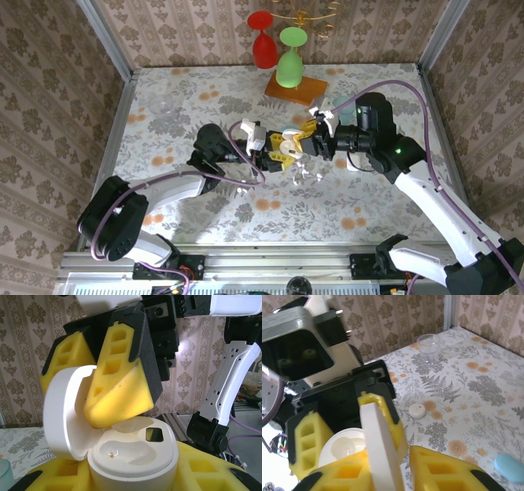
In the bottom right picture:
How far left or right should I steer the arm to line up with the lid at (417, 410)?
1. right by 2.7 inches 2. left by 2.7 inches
1.
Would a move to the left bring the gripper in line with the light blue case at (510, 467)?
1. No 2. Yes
1.
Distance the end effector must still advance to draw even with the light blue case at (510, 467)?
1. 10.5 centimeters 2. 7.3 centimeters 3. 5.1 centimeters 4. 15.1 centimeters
4.
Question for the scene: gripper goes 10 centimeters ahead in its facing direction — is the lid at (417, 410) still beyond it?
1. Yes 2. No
1.
